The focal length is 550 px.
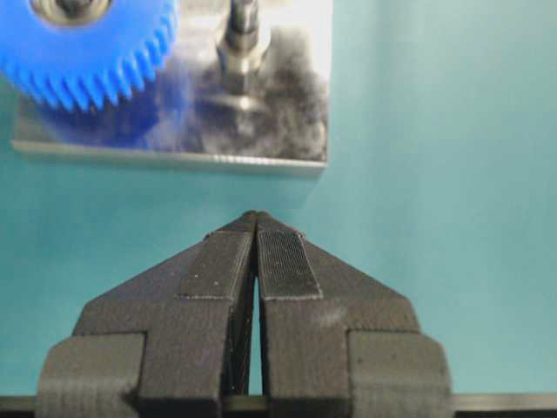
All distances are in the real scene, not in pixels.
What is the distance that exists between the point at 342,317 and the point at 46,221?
22.4 cm

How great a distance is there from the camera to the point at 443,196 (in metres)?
0.289

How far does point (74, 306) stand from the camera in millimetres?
265

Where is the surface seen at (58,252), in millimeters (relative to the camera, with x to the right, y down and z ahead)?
(-102, 23, 270)

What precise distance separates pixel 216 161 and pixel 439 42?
0.480ft

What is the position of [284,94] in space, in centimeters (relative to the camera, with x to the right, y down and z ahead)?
(0.8, -5.5, 27.5)

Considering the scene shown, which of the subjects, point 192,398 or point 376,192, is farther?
point 376,192

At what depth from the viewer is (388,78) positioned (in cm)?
30.3

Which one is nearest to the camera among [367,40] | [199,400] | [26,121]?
[199,400]

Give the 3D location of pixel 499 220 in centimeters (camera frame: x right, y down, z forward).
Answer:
(12.1, 0.8, 28.8)

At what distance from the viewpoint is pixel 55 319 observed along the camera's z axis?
0.263m

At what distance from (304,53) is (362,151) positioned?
0.059m

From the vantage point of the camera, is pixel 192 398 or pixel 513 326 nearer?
pixel 192 398

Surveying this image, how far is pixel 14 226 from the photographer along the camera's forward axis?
10.68 inches

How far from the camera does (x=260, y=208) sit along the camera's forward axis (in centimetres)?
28.1

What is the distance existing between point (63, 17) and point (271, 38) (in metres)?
0.103

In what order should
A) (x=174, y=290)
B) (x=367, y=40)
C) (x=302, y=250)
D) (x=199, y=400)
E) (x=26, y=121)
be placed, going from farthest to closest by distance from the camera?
(x=367, y=40), (x=26, y=121), (x=302, y=250), (x=174, y=290), (x=199, y=400)

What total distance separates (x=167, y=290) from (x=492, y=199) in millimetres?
239

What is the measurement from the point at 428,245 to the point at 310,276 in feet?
0.646

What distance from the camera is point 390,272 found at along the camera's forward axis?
0.278m

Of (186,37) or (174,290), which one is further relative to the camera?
(186,37)

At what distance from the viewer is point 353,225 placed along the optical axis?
0.283m

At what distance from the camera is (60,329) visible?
0.860 feet
